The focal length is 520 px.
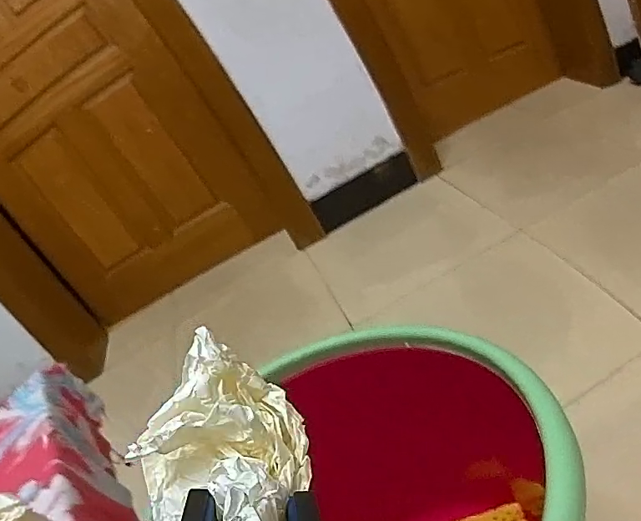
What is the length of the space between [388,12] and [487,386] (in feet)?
5.355

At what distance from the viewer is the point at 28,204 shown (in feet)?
5.220

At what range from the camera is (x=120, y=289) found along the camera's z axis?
5.881 feet

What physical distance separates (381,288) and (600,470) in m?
0.731

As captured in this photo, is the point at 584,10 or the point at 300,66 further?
the point at 584,10

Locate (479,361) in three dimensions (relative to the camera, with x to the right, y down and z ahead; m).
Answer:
(0.085, 0.050, 0.262)

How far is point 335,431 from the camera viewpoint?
34.1 centimetres

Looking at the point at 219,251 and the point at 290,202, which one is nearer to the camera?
the point at 290,202

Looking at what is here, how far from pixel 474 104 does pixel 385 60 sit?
1.733 feet

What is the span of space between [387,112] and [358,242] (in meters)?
0.415

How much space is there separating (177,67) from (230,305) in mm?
774

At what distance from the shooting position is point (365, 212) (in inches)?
64.46

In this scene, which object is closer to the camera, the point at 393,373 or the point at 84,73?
the point at 393,373

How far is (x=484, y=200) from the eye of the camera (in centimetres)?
140.7

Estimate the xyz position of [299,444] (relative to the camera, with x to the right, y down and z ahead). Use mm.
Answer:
(-5, 45, 121)

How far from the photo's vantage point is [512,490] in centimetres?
35.6

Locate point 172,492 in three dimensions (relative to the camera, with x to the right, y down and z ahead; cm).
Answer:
(-3.7, 5.8, 11.7)

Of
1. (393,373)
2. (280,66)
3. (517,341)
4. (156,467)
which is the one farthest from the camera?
(280,66)

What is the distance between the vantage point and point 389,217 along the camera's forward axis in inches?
61.12

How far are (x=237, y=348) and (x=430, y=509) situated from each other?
1027mm

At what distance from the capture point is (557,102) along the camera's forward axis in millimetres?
1714

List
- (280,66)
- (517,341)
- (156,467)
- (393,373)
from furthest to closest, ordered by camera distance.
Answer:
(280,66) → (517,341) → (393,373) → (156,467)

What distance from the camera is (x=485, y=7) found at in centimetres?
168.9
